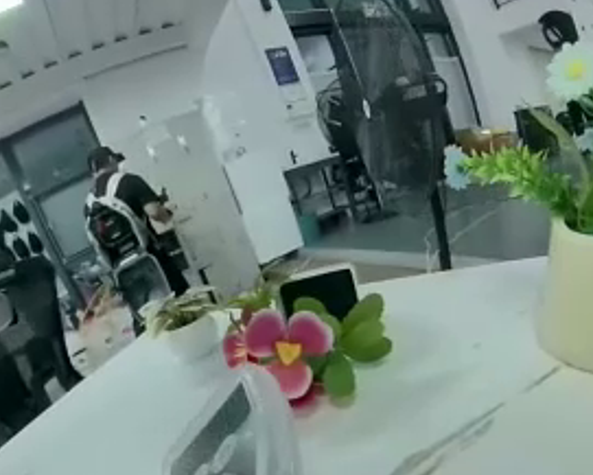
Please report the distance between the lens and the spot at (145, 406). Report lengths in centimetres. Depth: 27.4 centimetres.
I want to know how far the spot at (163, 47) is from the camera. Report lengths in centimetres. Approximately 318.0 centimetres.
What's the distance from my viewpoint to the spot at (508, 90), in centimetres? Roughly 571.2 centimetres from the viewpoint.
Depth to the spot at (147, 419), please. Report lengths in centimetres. Roughly 25.0 centimetres.
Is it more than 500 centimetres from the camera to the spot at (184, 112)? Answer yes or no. no
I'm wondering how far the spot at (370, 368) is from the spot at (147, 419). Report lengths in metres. My estimate is 0.206 metres.
